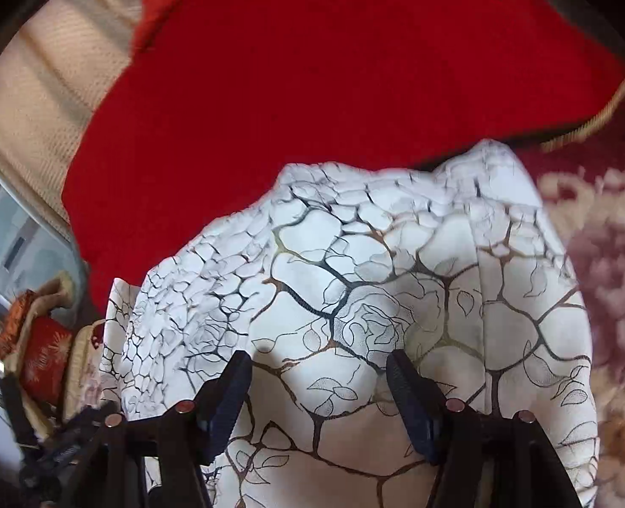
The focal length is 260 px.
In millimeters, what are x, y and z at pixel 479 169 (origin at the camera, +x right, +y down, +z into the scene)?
(137, -74, 176)

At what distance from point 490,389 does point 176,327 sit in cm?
24.6

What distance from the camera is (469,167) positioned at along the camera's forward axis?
18.5cm

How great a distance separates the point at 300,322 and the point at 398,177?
13.8cm

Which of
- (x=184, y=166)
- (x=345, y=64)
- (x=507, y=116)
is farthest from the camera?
(x=184, y=166)

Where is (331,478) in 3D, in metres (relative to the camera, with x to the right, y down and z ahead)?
(0.008, 0.096, 0.081)

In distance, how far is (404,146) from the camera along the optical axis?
0.26 m

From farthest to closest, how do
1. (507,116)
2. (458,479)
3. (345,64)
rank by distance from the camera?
(345,64), (507,116), (458,479)

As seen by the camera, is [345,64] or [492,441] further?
[345,64]

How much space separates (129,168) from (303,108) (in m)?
0.41

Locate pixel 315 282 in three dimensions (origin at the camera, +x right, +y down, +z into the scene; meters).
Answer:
(0.002, 0.016, 0.148)

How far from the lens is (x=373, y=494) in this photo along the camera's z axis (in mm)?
70

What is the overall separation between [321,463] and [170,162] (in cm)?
47.7

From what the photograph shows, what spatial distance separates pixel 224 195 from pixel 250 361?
30.6 cm

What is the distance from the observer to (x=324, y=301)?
0.460 ft

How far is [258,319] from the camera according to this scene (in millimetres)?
145

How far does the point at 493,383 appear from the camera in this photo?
87 millimetres

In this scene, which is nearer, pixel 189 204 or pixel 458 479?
pixel 458 479

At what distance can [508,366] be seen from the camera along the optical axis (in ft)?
0.29

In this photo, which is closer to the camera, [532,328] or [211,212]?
[532,328]

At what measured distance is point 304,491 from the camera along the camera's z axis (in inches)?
3.12

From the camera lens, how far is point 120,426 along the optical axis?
0.183 ft

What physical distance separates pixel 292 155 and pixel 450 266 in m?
0.25
